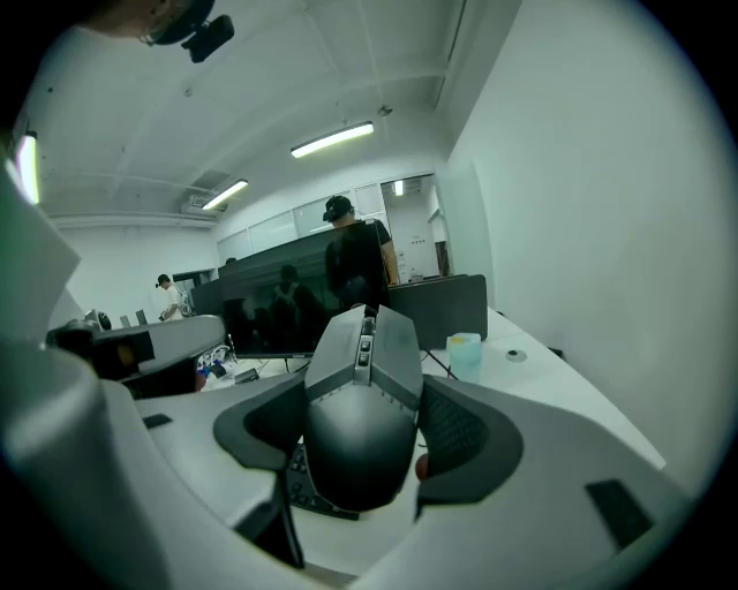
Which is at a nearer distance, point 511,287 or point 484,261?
point 511,287

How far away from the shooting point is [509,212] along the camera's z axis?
4.148ft

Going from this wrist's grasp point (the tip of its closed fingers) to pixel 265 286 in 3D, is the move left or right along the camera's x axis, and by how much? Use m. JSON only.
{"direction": "left", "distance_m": 0.324}

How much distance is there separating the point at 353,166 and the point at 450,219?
182.2 cm

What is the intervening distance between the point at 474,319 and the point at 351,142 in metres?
3.319

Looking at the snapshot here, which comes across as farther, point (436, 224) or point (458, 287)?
point (436, 224)

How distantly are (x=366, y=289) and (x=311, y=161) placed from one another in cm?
329.7

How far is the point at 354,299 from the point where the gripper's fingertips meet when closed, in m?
0.369

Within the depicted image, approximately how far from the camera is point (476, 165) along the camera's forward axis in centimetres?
149.1

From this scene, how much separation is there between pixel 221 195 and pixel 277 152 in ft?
4.340

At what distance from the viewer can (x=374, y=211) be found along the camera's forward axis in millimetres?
2682

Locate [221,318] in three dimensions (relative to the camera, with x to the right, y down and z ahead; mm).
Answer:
(-815, 145, 798)

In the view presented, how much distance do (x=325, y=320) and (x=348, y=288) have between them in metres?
0.118

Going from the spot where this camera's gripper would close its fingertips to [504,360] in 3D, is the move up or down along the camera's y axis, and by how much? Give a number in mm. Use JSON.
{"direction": "down", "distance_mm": 149}

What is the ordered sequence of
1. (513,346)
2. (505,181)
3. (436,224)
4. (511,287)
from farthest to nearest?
(436,224) > (511,287) > (505,181) > (513,346)

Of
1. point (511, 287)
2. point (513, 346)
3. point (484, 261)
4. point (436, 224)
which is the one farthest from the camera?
point (436, 224)

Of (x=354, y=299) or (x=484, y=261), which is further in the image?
(x=484, y=261)

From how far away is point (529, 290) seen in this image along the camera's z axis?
4.046 ft

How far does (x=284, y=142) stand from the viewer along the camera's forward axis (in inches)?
92.87

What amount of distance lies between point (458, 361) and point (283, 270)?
0.540 m

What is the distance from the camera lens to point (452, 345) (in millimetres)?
380

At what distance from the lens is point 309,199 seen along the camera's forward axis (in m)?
2.782

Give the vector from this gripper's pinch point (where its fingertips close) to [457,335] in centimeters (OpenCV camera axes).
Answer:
(23.0, 5.6, 29.5)

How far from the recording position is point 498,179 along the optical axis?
124.4cm

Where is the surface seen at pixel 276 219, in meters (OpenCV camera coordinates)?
(-1.768, -1.409, 2.978)

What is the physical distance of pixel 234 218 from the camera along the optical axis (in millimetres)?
3105

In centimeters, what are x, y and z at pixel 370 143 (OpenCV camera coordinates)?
(4.3, -248.4, 236.9)
